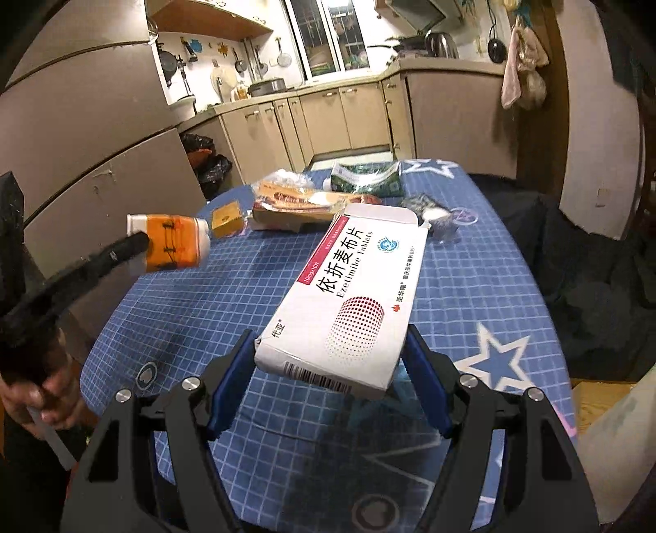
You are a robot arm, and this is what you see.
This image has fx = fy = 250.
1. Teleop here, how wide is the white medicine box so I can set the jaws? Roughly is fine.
6 cm
